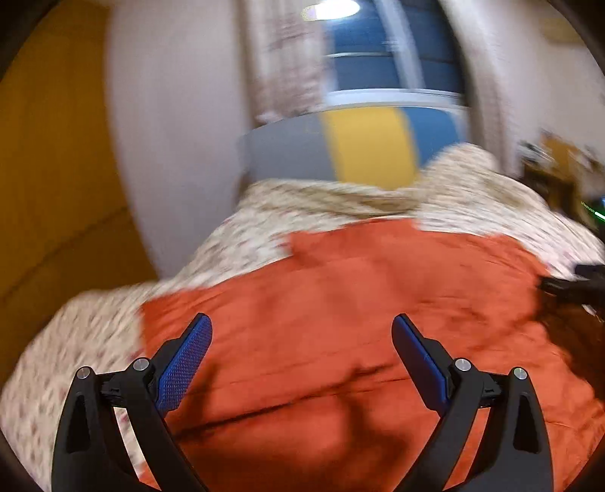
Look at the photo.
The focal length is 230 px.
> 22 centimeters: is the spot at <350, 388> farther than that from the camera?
no
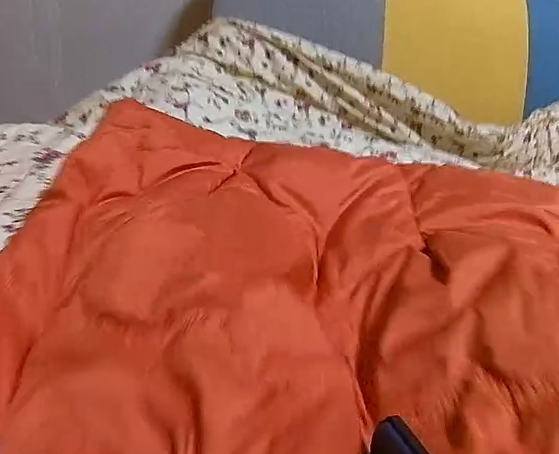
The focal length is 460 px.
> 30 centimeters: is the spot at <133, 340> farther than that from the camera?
no
